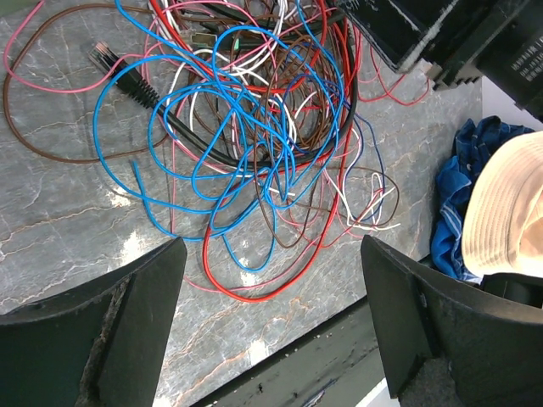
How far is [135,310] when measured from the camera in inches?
3.76

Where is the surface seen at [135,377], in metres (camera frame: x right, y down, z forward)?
(-0.041, 0.050, 0.096)

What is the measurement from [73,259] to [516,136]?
623mm

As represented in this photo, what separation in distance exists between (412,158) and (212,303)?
1.115 feet

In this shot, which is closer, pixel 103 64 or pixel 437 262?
pixel 103 64

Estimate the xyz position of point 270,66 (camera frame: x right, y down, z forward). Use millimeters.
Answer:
(-5, -108, 259)

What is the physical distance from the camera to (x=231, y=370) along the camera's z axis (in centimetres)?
27.2

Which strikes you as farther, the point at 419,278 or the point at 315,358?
the point at 315,358

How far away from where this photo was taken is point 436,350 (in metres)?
0.080

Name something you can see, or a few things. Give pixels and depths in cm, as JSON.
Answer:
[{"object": "black plug", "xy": [129, 81], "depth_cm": 19.6}]

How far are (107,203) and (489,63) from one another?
9.65 inches

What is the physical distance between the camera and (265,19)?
0.817 ft

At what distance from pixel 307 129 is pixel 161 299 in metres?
0.229

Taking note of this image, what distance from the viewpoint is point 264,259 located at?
0.950 feet

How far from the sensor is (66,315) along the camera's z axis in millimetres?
67

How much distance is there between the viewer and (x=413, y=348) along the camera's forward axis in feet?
0.303

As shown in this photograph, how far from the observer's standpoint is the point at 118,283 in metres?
0.092

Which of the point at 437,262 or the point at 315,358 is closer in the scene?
the point at 315,358
